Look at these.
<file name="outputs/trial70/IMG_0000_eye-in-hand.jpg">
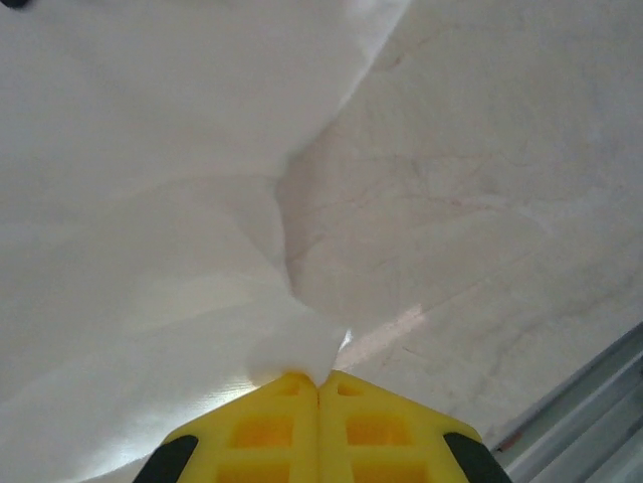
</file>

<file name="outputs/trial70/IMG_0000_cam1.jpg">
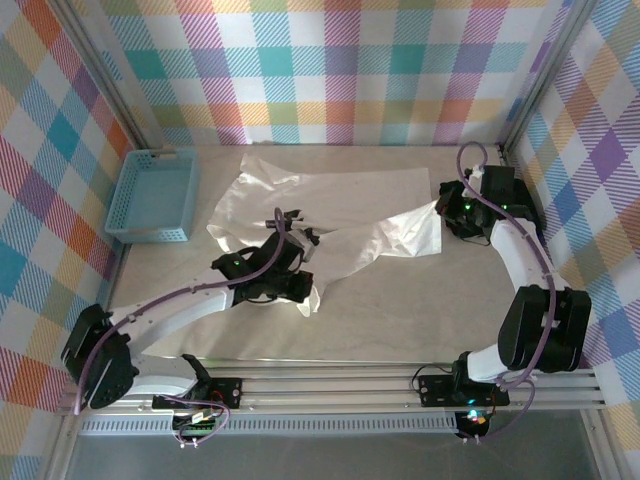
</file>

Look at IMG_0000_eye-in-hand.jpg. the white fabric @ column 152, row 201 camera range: 18.6 centimeters
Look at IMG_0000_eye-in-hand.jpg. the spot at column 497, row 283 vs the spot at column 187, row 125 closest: the spot at column 187, row 125
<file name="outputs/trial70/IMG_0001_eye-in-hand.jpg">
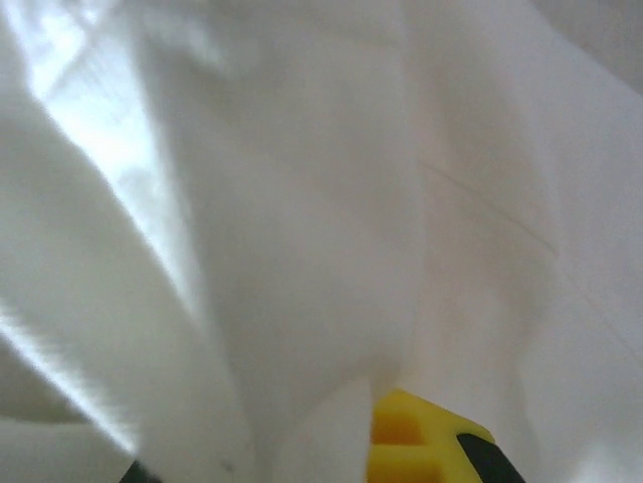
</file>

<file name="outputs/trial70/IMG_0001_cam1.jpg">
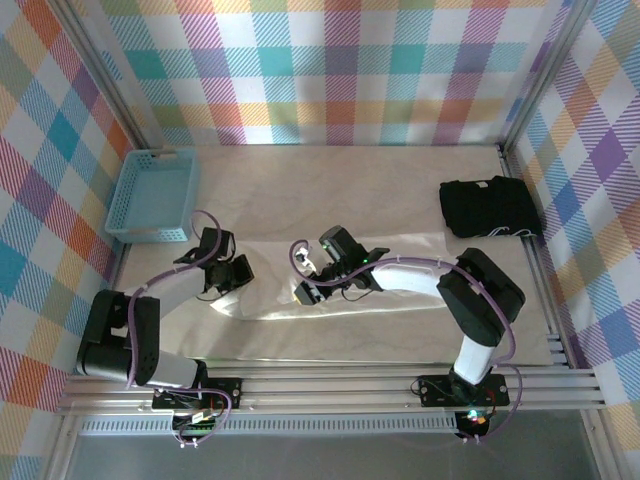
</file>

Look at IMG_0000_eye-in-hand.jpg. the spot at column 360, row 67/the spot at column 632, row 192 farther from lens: the spot at column 632, row 192
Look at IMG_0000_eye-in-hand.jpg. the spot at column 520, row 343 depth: 25.3 centimeters
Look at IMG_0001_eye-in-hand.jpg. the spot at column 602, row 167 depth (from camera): 14.4 centimeters
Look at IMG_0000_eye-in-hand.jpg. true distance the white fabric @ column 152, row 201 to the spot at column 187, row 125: 4.1 centimeters
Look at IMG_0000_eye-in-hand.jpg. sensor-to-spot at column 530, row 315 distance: 25.7 centimeters
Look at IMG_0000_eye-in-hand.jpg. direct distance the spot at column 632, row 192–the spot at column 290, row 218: 26.5 centimeters
